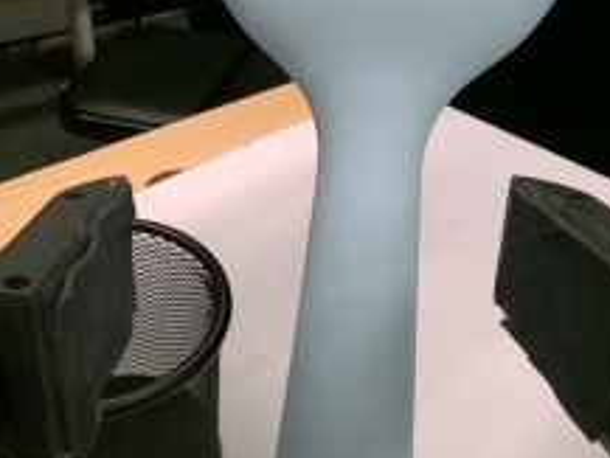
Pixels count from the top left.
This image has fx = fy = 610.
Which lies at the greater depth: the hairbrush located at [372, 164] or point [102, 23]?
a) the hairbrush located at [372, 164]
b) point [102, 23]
b)
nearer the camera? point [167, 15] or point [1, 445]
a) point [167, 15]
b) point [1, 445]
b)
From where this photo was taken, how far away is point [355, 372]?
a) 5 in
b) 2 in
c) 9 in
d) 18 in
a)
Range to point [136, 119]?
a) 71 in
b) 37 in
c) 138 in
b)
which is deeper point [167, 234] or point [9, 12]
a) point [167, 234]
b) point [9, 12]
b)
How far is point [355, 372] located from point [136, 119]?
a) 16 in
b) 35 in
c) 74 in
b)
